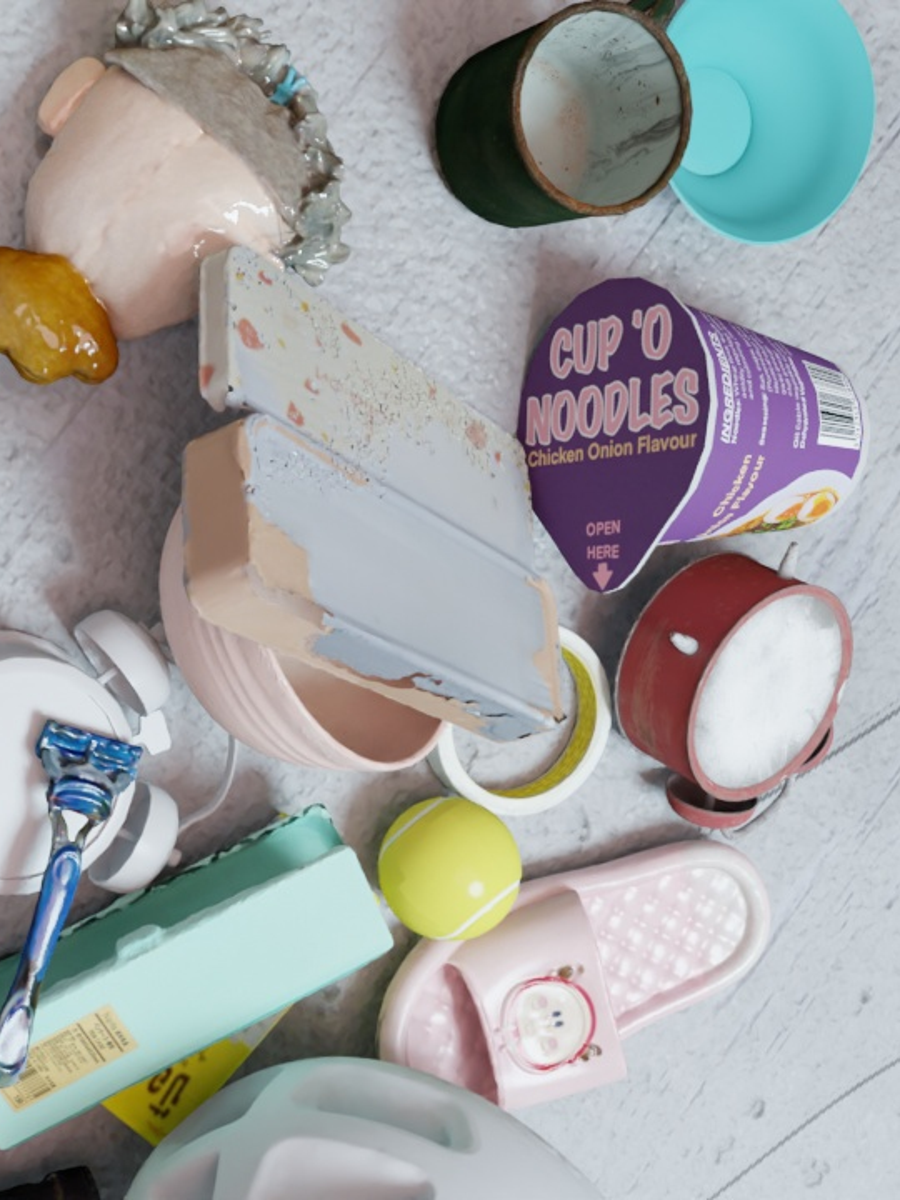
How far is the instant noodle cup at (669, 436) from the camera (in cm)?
69.4
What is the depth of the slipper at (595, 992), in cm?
73.9
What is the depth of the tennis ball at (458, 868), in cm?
69.9
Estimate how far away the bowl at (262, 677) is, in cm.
63.3
